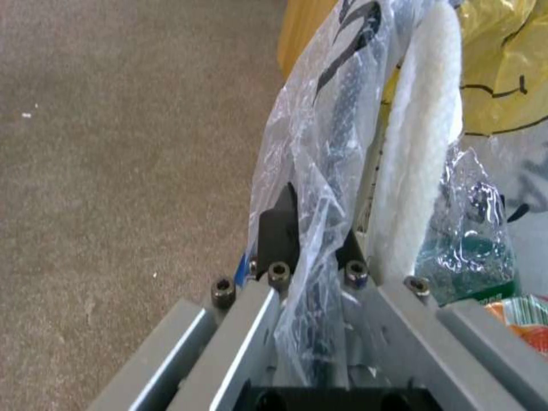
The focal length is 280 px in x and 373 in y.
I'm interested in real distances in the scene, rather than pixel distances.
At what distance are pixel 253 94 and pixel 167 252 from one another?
32.8cm

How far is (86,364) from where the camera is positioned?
0.31 metres

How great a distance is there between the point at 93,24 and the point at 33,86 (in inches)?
6.67

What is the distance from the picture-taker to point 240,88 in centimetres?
60.0

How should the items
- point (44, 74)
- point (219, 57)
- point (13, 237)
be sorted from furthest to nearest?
1. point (219, 57)
2. point (44, 74)
3. point (13, 237)

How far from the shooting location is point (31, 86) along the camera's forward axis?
0.45 m

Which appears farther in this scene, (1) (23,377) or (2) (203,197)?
(2) (203,197)

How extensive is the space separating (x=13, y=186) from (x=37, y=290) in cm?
13.0

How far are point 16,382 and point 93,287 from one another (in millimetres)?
96

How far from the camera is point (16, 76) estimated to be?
456 mm

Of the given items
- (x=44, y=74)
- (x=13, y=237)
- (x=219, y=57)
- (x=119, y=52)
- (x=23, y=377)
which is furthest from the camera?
(x=219, y=57)

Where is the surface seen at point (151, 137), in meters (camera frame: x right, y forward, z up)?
(-0.208, 0.476, 0.091)

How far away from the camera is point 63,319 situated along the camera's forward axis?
32.5 centimetres

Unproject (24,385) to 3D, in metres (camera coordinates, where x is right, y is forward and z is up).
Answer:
(-0.262, 0.291, -0.141)

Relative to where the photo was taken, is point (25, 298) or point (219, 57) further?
point (219, 57)

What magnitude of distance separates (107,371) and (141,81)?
0.39 m

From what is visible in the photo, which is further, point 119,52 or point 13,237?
point 119,52

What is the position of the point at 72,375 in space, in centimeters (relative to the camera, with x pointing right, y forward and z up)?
(-22.2, 30.5, -14.0)

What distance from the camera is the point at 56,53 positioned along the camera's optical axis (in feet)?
1.64

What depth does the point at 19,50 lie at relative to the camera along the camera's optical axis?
481 mm

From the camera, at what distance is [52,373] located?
300mm

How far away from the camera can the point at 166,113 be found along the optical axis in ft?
1.67
